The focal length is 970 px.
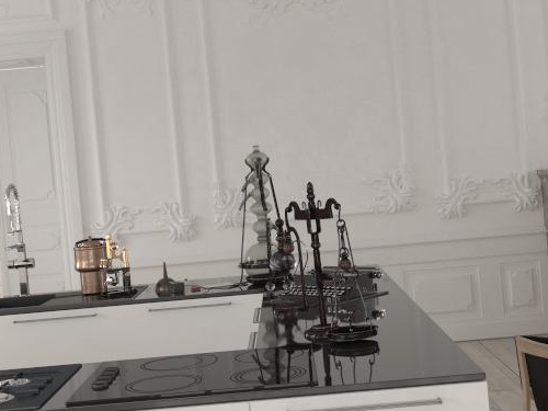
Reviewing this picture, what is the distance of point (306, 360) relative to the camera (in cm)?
266

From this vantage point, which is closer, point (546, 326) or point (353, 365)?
point (353, 365)

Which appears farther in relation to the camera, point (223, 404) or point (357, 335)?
point (357, 335)

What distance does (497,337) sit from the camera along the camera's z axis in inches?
288

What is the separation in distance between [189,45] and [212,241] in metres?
1.49

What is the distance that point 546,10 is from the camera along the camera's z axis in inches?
285

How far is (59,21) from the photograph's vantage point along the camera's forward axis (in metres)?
7.27

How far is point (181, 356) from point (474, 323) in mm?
4803

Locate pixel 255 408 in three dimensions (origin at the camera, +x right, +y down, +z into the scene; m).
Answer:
(-0.04, 0.49, 2.36)

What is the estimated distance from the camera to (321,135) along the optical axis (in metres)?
7.29

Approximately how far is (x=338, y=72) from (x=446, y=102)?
0.85 metres

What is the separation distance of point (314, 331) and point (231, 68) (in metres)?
4.48

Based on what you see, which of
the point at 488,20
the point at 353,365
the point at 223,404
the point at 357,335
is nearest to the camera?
the point at 223,404

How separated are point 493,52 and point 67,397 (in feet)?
18.0

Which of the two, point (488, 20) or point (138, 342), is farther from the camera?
point (488, 20)

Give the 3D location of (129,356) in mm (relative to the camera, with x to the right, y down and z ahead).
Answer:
(-652, 684, 4408)

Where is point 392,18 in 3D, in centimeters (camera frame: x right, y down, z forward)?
(89, -140, 722)

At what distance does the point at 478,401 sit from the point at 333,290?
1.49 metres

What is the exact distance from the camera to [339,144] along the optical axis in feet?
23.9

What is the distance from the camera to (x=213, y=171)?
7290 millimetres

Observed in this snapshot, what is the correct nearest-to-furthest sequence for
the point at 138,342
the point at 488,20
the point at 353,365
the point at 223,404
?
the point at 223,404 → the point at 353,365 → the point at 138,342 → the point at 488,20

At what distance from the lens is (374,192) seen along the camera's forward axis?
7.30 meters

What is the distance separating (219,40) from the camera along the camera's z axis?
286 inches
